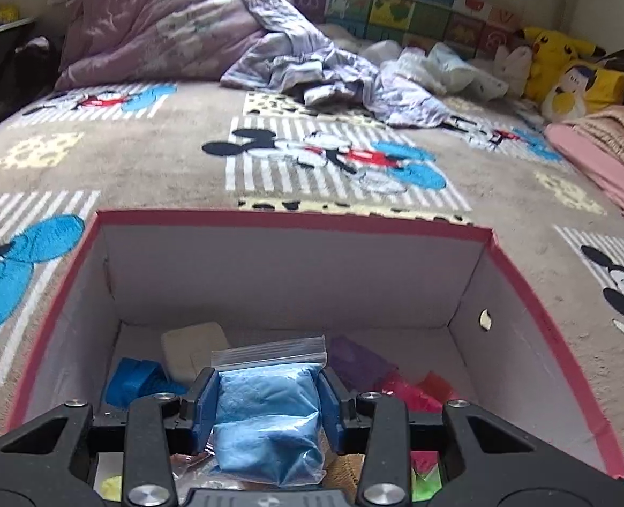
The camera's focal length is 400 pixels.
In the real scene, the open red box at (529,298) and the bed at (142,176) are separated by forty-six centimetres, point to point.
The open red box at (529,298) appears at a camera distance of twenty-three centimetres.
In this image, the depth of the blue clay bag at (265,423) is roughly twelve centimetres.
The range offset of the spot at (557,99) beyond the spot at (354,72) is thirty-four centimetres.
A string stretched from the spot at (465,82) to the spot at (331,400) would measure one hundred thirty-four centimetres.
The 3D distance between the blue clay bag at (265,423) and the spot at (557,99) comes to one hundred sixty centimetres.
The bed at (142,176) lies at roughly forty-eight centimetres from the camera.
The depth of the spot at (465,82) is one hundred nineteen centimetres.
